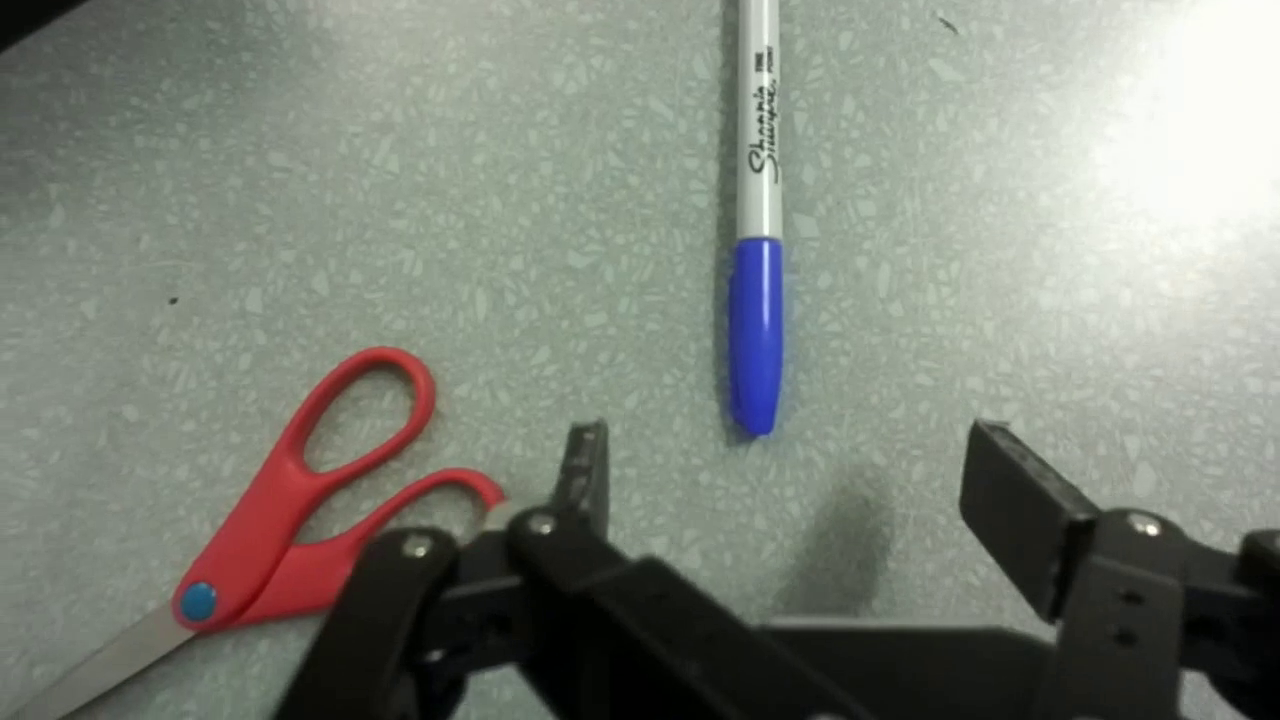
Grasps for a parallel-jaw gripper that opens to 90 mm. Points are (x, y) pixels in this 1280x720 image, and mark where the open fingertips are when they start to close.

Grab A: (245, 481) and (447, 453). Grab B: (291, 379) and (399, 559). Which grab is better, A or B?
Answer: B

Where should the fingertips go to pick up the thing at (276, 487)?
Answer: [[232, 384], [424, 606]]

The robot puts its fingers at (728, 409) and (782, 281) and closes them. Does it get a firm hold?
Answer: No

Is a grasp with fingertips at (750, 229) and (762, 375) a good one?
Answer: No

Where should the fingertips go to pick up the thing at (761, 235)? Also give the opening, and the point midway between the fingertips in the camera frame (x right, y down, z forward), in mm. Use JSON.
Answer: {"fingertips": [[689, 306], [822, 304]], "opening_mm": 35, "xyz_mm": [30, -15, 195]}

